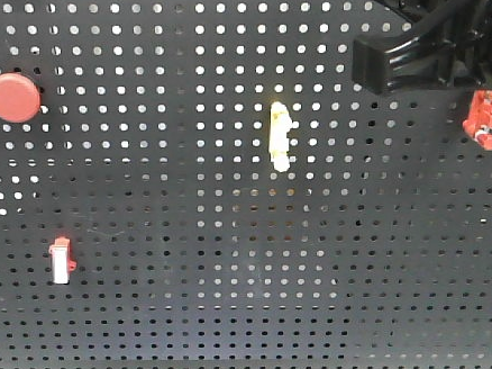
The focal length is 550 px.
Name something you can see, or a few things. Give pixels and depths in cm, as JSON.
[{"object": "black perforated pegboard panel", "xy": [101, 153], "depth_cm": 46.4}]
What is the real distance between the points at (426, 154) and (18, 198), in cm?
35.5
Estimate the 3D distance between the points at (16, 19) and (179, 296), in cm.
28.4
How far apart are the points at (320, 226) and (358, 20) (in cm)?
18.0
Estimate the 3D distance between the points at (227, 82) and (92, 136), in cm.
11.9
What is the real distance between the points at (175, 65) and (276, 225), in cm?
16.9
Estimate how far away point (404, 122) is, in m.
0.46
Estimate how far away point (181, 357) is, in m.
0.57
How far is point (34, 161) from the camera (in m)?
0.47
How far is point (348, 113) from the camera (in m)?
0.45
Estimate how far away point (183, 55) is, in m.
0.43
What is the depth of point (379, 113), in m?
0.46
